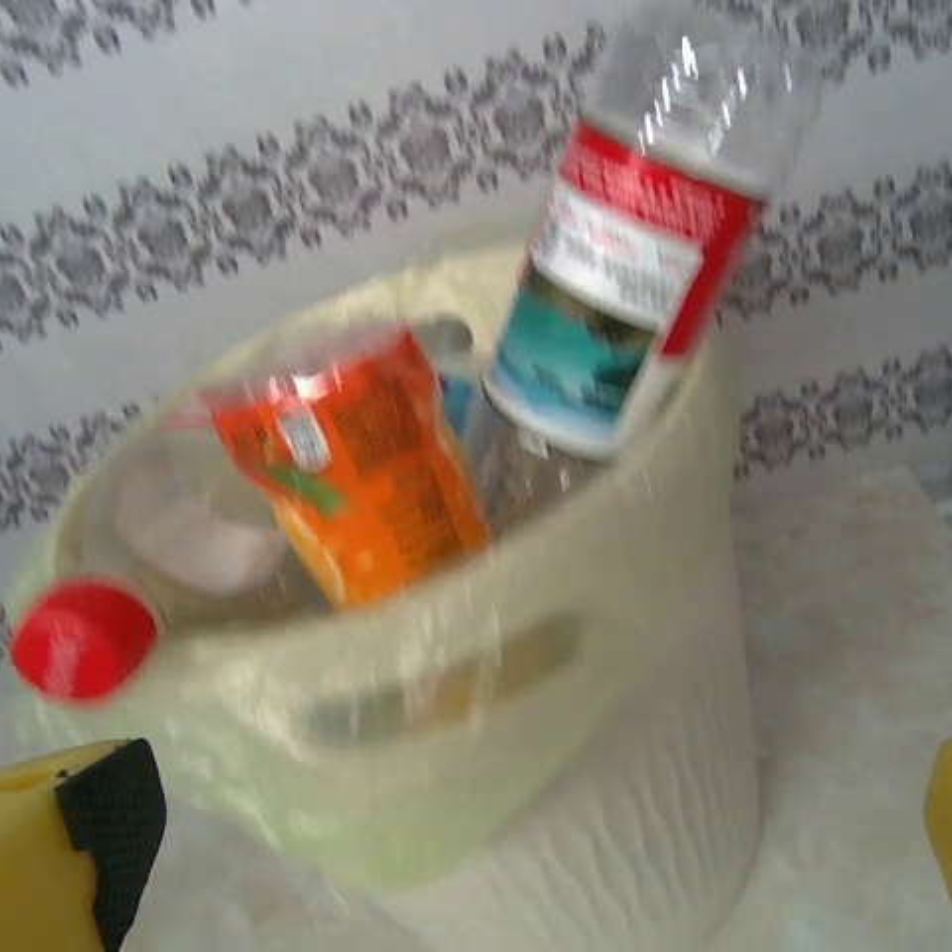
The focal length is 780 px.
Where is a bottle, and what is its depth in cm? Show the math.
Position in the image: (701, 104)
Opposite edges: (551, 189), (729, 268)
Apparent size = √((729 − 551)² + (268 − 189)²) = 195 px
True size ≈ 5.6 cm
Depth = focal length × true size / apparent size = 780 × 5.6 / 195 = 22.4 cm
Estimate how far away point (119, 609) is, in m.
0.194
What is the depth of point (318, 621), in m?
0.198
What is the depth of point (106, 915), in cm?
8.3
